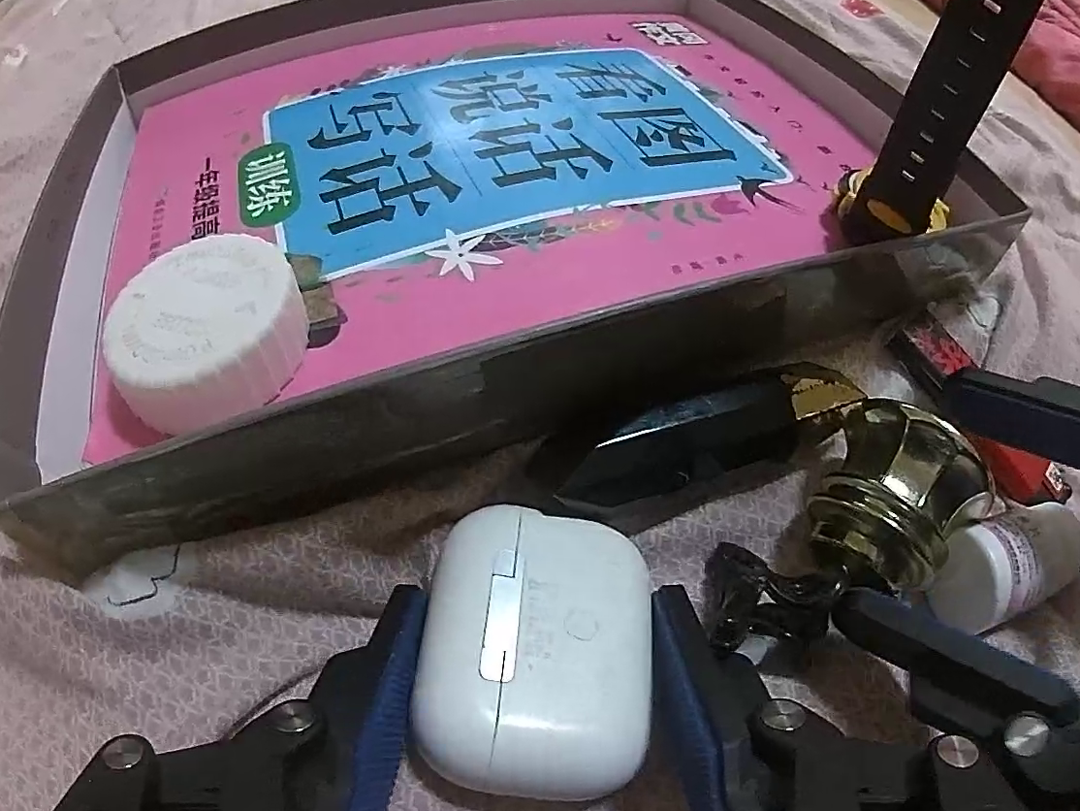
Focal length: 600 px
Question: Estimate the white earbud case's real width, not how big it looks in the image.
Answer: 41 mm.

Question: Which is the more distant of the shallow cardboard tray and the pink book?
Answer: The pink book.

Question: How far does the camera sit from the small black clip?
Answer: 109 mm.

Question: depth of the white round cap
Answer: 110 mm.

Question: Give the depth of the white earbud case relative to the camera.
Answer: 97 mm.

